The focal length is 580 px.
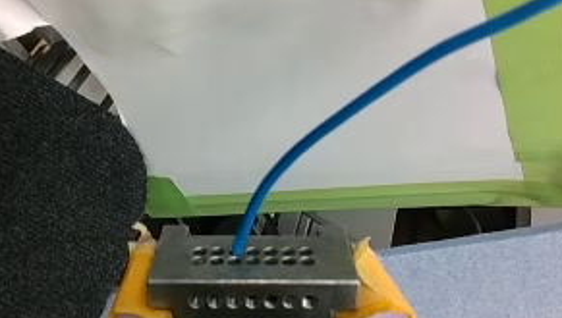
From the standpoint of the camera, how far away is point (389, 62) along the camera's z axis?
29.5 cm

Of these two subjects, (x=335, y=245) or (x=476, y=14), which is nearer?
(x=335, y=245)

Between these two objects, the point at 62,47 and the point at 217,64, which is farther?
the point at 62,47

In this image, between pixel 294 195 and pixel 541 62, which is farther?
pixel 294 195

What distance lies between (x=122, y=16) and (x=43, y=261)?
16.1 cm

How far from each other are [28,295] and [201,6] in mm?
205

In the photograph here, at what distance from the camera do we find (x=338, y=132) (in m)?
0.344

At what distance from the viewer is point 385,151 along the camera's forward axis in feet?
1.138

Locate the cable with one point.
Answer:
(410, 66)

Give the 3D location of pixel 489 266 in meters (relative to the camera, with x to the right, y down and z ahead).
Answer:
(0.125, 0.065, 0.358)

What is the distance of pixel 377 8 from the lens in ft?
0.895

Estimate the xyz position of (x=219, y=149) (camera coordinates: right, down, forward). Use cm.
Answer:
(-4.3, -0.7, 39.8)

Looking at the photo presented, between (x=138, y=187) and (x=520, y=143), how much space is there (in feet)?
0.825

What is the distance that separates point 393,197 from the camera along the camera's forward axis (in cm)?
37.9

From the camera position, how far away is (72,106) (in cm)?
40.4

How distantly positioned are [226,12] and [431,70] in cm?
10.8

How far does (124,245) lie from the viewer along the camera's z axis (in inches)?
15.64

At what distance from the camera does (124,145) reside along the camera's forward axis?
0.418m
